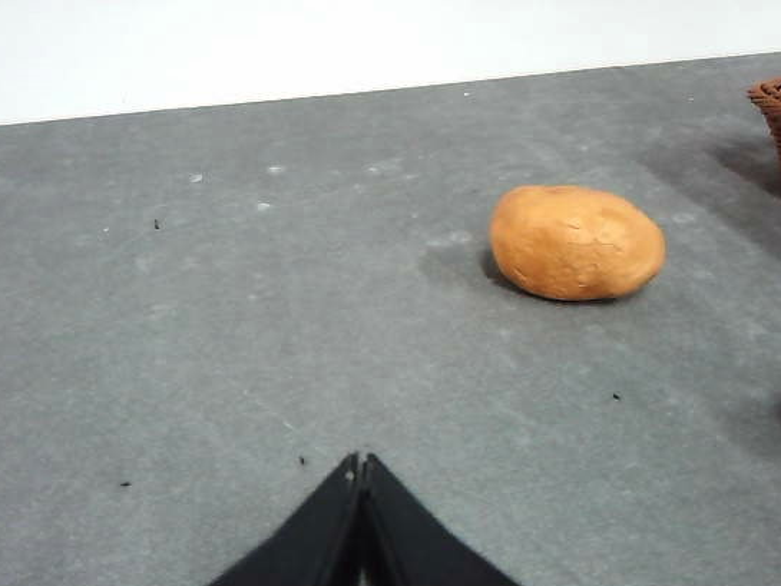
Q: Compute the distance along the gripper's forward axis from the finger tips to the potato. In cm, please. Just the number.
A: 22.0
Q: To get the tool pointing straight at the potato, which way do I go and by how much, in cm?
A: right by 11.2 / up by 0.3
